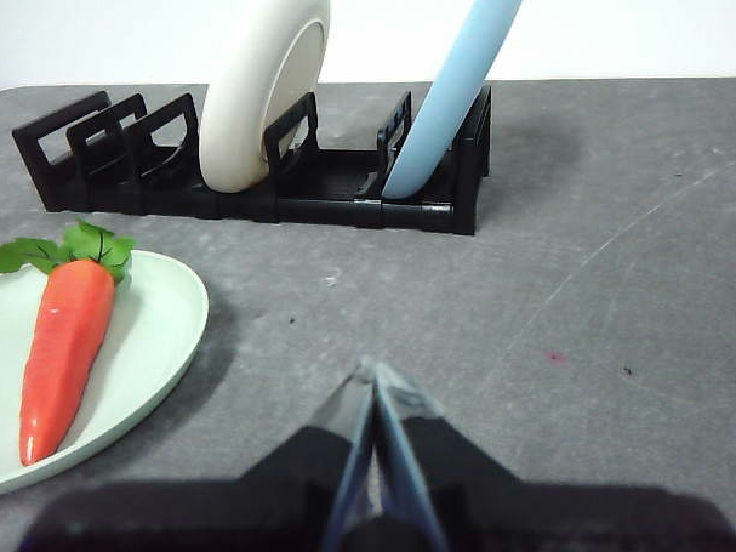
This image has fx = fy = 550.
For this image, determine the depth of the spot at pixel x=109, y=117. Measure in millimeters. around 504 mm
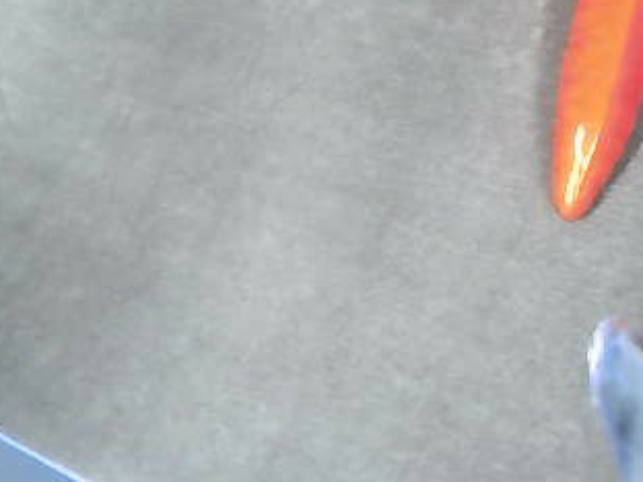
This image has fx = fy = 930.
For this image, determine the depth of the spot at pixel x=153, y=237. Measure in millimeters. around 383 mm
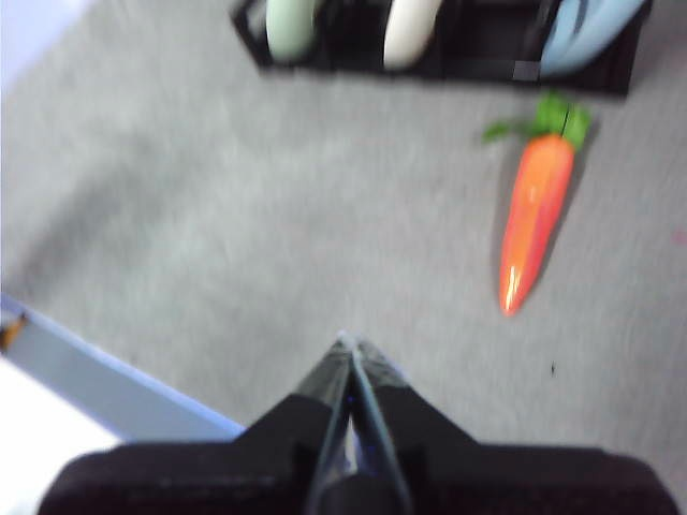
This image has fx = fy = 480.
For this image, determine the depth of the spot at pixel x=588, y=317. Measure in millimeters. around 337 mm
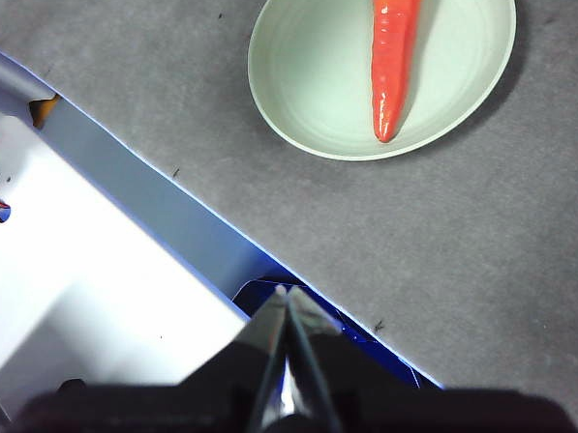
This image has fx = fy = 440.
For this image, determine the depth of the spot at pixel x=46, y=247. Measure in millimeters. around 424 mm
